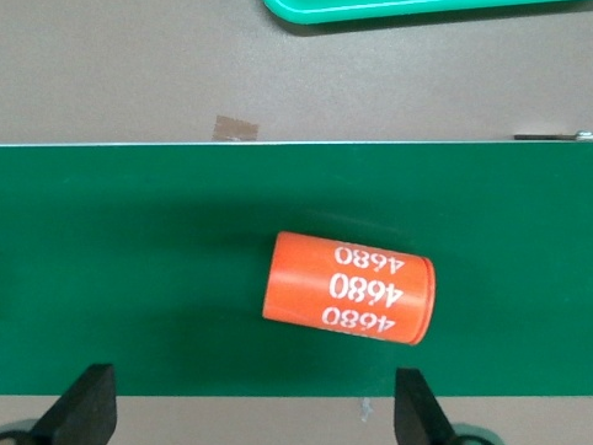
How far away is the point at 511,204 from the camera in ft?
0.86

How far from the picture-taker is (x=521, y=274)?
27.2cm

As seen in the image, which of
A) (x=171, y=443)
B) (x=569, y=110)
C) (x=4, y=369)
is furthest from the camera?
(x=171, y=443)

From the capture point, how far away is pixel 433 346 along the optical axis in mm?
279

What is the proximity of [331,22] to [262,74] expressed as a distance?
56mm

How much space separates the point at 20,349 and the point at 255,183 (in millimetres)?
171

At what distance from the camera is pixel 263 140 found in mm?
325

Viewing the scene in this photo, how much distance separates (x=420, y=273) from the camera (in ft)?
0.72

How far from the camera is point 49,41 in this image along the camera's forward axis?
1.024 ft

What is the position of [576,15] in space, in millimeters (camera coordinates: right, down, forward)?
(183, -136, 307)

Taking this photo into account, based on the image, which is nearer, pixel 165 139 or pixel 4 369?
pixel 4 369

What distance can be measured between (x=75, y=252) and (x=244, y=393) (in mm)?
127

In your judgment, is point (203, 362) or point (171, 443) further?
point (171, 443)

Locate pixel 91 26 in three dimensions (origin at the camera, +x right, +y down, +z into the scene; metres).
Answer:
(-0.137, -0.131, 0.310)

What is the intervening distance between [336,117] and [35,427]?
0.838 ft

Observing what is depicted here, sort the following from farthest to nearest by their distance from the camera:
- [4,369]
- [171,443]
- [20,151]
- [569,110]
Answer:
[171,443]
[569,110]
[4,369]
[20,151]

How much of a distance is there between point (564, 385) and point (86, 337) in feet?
0.93

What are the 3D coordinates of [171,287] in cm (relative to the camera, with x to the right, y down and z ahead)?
(-7.2, 3.7, 27.3)

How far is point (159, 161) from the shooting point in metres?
0.26

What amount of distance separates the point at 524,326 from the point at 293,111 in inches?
7.70

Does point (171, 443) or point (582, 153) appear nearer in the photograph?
point (582, 153)

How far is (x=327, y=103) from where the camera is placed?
1.048 feet

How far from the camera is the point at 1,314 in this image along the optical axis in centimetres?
27.5
